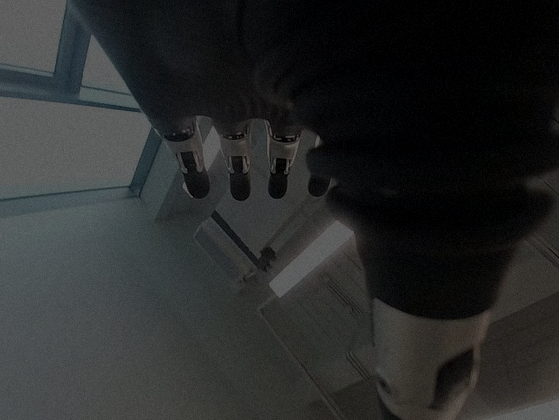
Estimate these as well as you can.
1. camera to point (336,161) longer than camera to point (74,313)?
no
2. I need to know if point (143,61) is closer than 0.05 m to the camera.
no
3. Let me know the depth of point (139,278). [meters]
about 1.585 m
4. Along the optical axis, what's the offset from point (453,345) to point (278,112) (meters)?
about 0.030 m
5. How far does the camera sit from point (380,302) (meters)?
about 0.071 m
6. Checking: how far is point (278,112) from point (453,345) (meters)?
about 0.087 m
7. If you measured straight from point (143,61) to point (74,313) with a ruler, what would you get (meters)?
about 1.652 m
